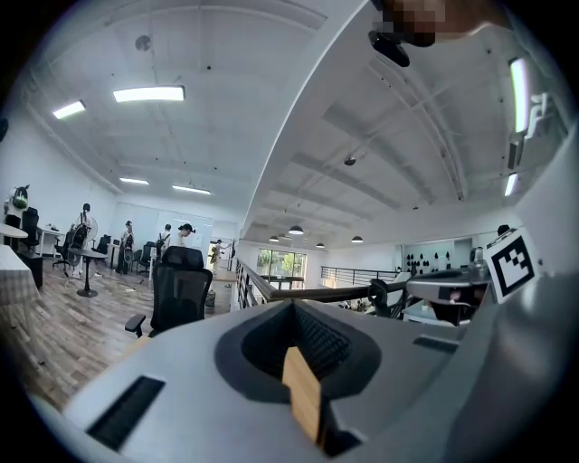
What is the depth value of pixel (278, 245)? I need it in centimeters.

Roughly 676.5 cm from the viewpoint.

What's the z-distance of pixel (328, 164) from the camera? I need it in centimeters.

Looks like 323.7 cm.

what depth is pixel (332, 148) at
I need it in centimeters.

Close to 273.9 cm.

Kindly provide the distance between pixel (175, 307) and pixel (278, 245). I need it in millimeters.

About 5939 mm, straight-line.

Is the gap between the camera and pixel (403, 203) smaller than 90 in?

nope

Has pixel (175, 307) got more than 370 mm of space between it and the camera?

yep

